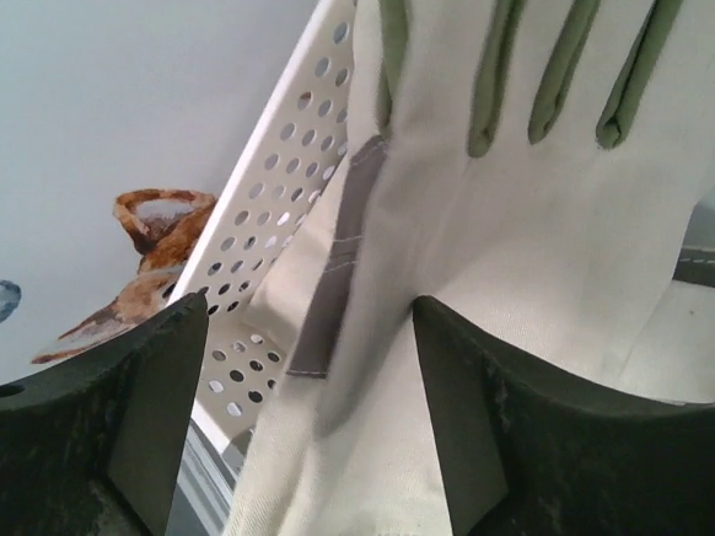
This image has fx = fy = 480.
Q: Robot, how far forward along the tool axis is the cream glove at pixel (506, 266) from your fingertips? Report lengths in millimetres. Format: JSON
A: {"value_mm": 31}
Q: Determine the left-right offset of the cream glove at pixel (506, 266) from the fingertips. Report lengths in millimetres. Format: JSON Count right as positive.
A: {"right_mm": 75}
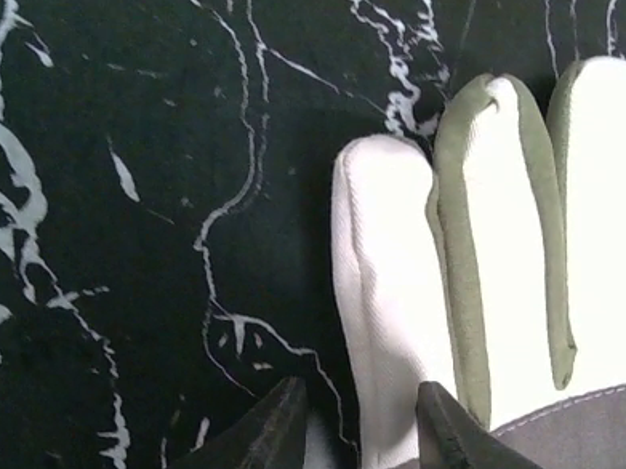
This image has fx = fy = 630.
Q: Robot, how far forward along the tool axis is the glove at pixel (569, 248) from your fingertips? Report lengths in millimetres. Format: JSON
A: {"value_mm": 45}
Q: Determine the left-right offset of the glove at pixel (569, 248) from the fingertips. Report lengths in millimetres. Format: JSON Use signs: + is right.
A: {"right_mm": 57}
